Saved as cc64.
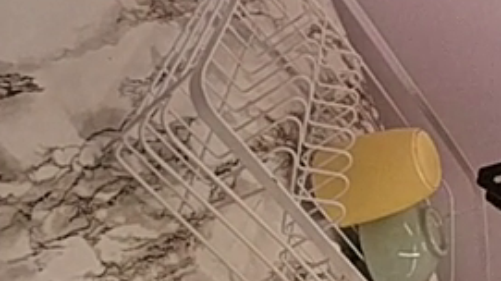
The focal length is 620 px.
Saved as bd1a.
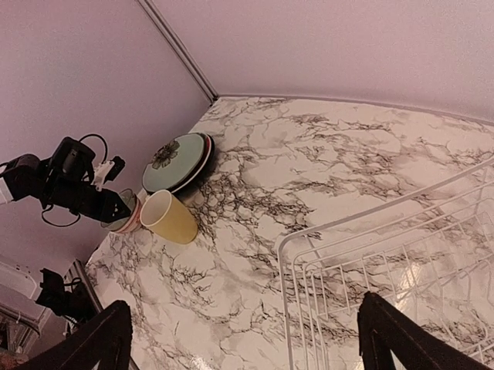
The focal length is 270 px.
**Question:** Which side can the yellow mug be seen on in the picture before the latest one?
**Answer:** right

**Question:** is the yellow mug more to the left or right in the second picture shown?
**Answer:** left

